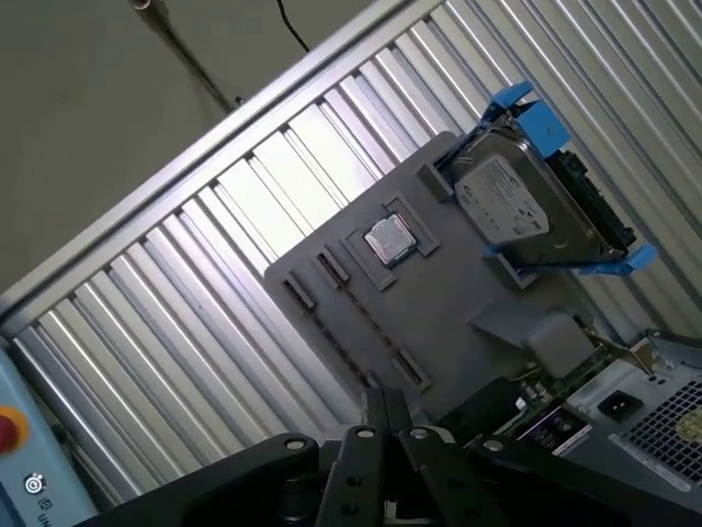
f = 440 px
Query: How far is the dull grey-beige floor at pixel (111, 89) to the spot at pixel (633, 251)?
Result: About 88.8 cm, straight-line.
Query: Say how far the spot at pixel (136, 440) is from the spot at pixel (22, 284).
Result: Around 16.9 cm.
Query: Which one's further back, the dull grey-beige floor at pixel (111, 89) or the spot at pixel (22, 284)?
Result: The dull grey-beige floor at pixel (111, 89) is further away.
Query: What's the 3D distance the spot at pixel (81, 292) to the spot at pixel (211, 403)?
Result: Best guess: 14.9 cm.
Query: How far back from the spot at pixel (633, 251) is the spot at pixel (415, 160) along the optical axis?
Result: Close to 14.7 cm.
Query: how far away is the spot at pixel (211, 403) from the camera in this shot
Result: That's 37.9 cm.
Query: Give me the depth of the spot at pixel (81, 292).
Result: Close to 37.6 cm.
